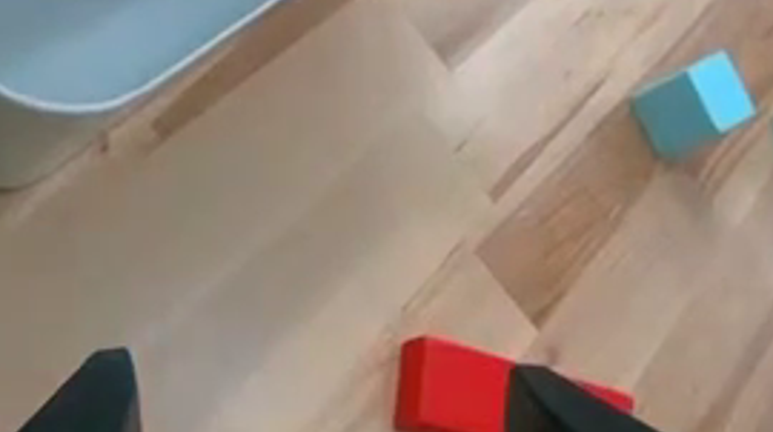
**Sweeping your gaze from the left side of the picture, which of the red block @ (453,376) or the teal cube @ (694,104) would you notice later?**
the teal cube

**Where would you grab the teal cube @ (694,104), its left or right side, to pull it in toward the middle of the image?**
left

